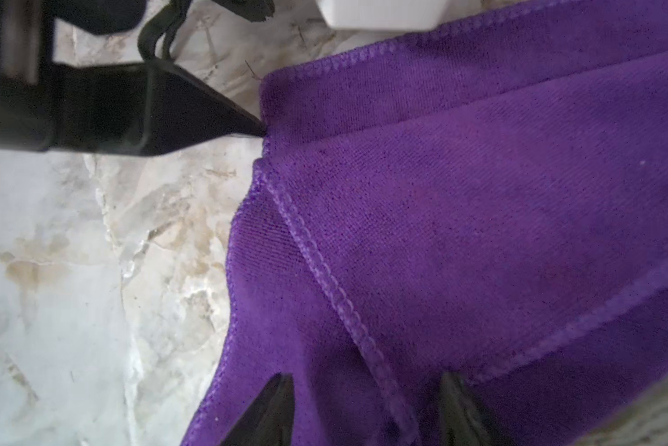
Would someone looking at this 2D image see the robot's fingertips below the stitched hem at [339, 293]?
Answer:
yes
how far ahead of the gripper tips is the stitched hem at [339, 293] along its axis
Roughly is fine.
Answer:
2 centimeters
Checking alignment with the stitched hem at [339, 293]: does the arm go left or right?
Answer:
left
